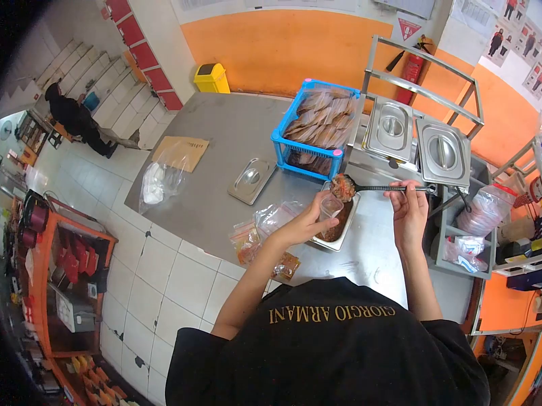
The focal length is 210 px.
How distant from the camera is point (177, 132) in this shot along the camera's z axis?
89.5 centimetres

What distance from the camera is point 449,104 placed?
1.233ft

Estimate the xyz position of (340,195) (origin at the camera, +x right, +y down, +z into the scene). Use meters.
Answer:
(0.117, -0.013, 0.340)

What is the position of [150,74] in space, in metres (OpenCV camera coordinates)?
(-1.327, -1.345, 1.620)

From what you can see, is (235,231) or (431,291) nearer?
(431,291)

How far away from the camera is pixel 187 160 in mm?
776

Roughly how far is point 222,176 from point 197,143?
207mm

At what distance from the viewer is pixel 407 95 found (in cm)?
124.0

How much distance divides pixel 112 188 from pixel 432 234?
290.7 cm

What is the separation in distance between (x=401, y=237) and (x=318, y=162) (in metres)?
0.409

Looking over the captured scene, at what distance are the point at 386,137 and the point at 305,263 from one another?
0.421m

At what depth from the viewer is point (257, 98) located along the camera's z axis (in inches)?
34.50

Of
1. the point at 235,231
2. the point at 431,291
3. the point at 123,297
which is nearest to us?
the point at 431,291

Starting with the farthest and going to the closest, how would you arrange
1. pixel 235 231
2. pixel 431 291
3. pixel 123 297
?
pixel 123 297, pixel 235 231, pixel 431 291

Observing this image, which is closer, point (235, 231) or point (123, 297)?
point (235, 231)

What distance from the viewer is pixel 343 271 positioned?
1.888 ft

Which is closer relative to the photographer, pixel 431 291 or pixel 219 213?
pixel 431 291

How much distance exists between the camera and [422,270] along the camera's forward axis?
0.276 metres

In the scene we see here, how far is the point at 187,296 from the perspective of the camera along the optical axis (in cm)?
143.6

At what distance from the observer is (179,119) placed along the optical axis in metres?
0.922

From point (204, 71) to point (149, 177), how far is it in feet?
5.643

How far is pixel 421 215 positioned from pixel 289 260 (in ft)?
1.317

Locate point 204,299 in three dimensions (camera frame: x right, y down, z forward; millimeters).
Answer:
(-525, 732, 1413)
